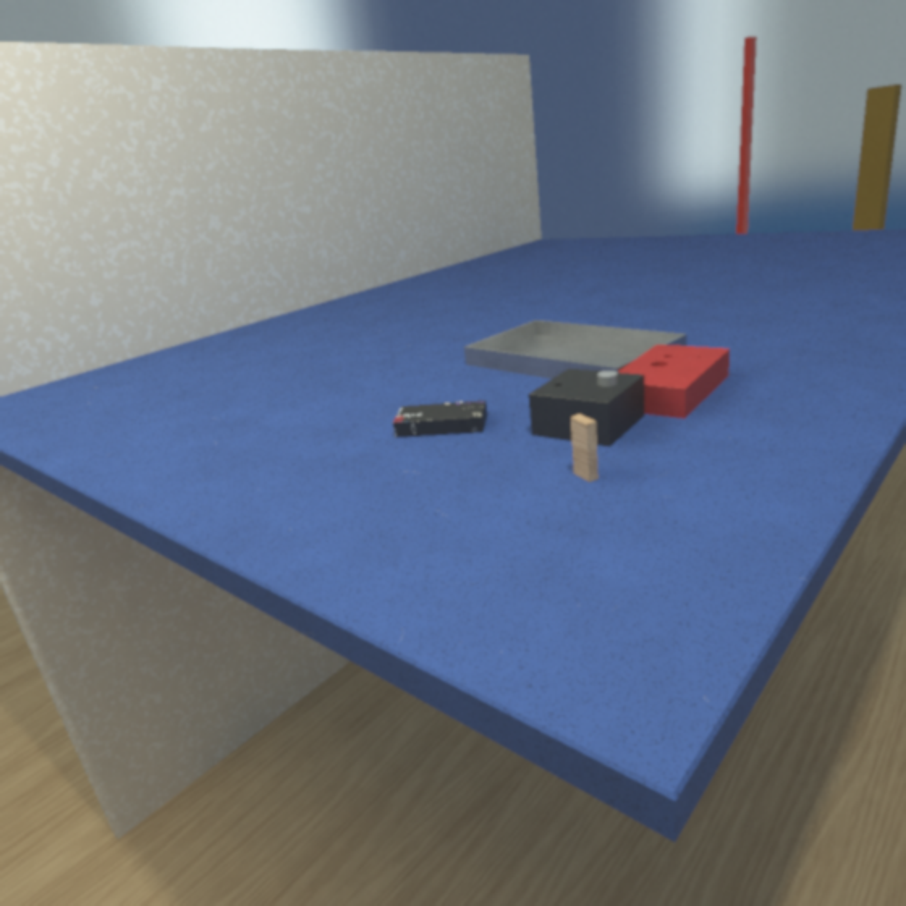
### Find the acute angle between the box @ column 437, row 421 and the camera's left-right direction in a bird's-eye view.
8°.

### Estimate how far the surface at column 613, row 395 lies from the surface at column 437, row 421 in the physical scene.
18.2 cm.

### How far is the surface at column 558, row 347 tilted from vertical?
90°.

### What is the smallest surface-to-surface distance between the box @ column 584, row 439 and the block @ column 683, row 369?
14.4 cm.

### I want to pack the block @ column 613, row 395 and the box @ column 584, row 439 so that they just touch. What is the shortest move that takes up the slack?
5.5 cm.

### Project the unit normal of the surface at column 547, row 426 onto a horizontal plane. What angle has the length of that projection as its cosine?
0°.

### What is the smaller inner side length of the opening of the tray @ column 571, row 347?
14.4 cm.

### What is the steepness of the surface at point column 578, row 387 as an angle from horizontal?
0°.

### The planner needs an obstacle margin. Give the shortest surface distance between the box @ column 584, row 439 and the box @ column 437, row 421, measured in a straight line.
14.1 cm.

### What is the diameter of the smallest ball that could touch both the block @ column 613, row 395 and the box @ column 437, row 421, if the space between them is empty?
5.2 cm.

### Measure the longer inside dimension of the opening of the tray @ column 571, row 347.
23.4 cm.

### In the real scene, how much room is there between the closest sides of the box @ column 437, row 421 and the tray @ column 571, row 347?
13.2 cm.

